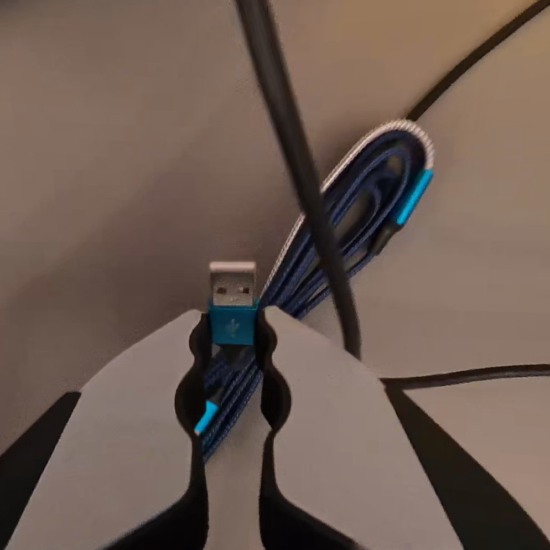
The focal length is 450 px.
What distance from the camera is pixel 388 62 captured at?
0.232 m

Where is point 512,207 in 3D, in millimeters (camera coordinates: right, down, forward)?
(102, -26, 210)

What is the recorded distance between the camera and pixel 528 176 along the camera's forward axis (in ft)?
0.697

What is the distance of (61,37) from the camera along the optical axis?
0.259 m

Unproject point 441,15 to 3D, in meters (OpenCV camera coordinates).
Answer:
(0.074, -0.115, 0.233)

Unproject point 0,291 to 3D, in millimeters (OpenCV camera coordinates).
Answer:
(-151, 11, 233)

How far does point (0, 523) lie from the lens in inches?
2.35

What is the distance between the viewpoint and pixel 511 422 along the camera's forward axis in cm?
19.1

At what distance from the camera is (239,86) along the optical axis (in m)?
0.239

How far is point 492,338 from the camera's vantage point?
0.199 meters

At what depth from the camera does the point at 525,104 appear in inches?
8.63

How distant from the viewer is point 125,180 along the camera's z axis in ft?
0.776
